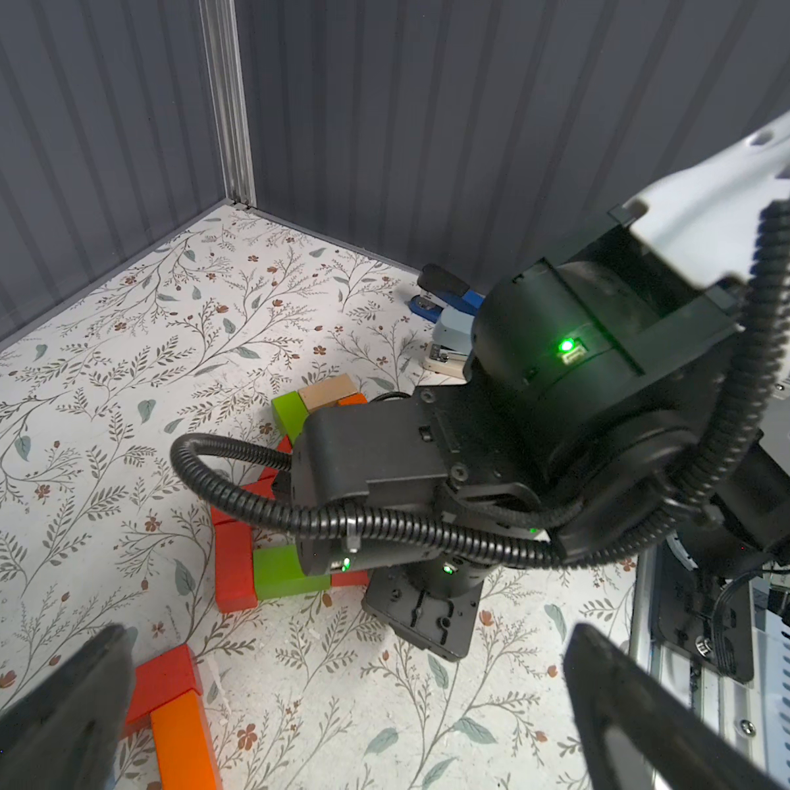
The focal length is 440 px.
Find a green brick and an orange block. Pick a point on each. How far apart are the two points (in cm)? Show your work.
Green brick: at (278, 571), depth ~ 35.1 cm
Orange block: at (182, 731), depth ~ 28.4 cm
Difference in the image plane ~ 8.8 cm
Depth difference = 35.1 - 28.4 = 6.7 cm
Distance = sqrt(difference in the image plane**2 + depth difference**2) = sqrt(8.8**2 + 6.7**2) = 11.1 cm
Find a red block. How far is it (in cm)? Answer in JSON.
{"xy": [168, 676], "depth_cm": 30.3}
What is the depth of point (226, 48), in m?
0.67
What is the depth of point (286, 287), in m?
0.63
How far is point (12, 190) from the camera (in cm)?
51.2
